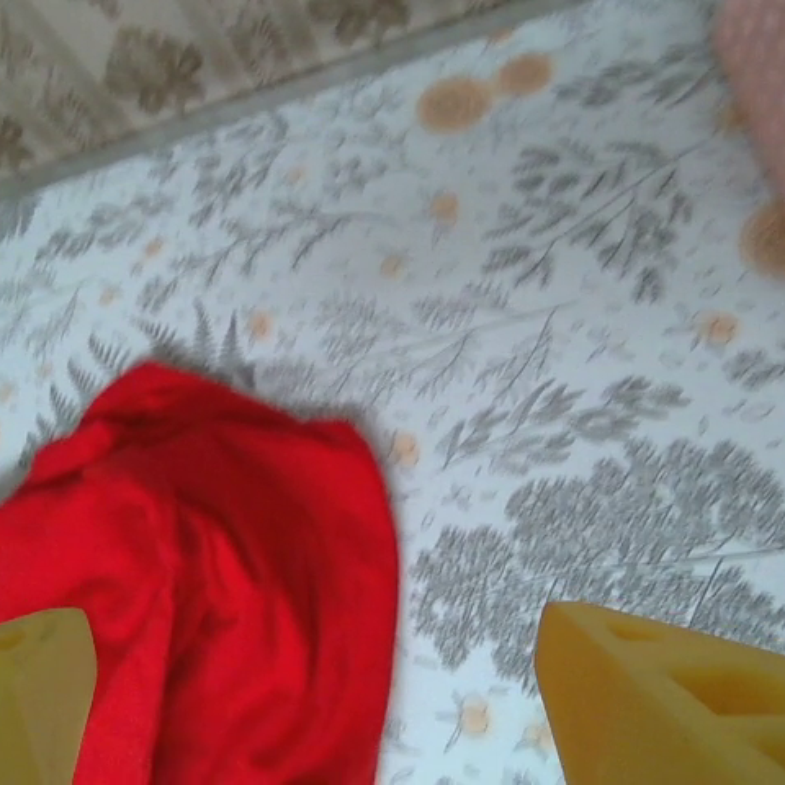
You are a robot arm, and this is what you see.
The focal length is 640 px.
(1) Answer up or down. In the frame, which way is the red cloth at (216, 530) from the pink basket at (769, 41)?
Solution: Down
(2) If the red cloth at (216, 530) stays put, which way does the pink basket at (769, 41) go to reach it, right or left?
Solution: Left
